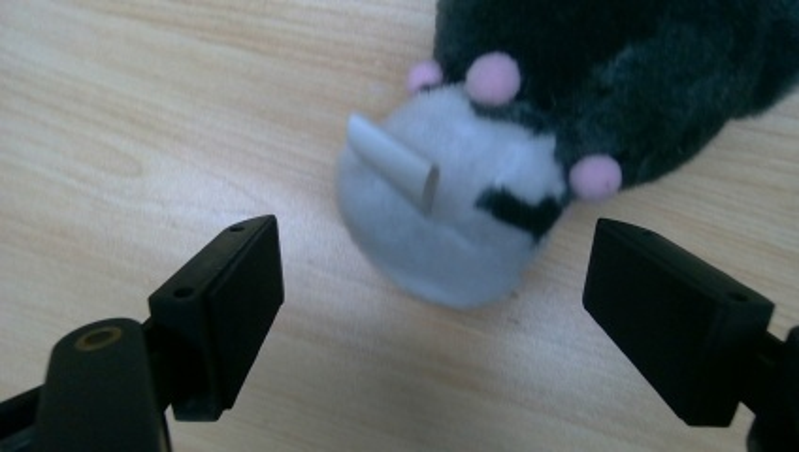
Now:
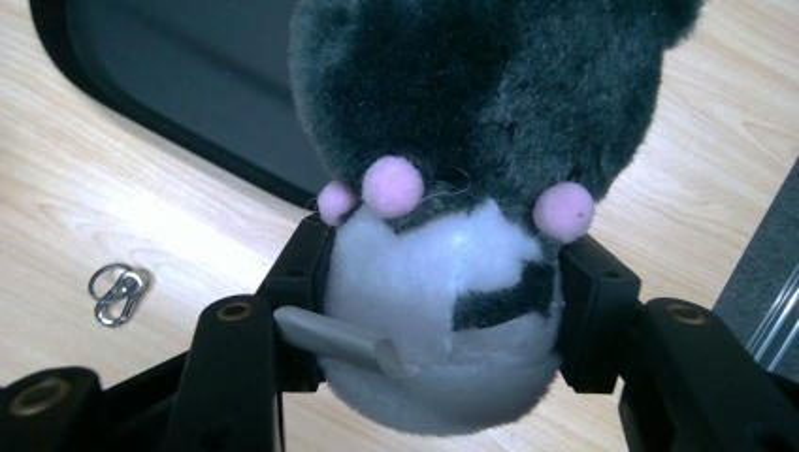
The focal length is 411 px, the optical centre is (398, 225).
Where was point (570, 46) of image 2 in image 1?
moved
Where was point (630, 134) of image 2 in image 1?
on the gripper
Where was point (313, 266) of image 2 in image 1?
on the gripper
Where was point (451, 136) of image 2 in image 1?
moved
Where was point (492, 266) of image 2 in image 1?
moved
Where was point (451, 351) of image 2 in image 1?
moved
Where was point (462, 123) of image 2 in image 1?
moved
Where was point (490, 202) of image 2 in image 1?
moved
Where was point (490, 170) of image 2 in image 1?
moved
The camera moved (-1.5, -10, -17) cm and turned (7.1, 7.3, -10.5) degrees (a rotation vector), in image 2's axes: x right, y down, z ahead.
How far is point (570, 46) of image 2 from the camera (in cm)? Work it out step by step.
Same point in image 1: it moved, so can't triangulate
Estimated depth ≈ 6.7 cm
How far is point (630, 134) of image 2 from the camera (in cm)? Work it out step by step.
Same point in image 1: it moves with the camera, so can't triangulate
Estimated depth ≈ 7.5 cm
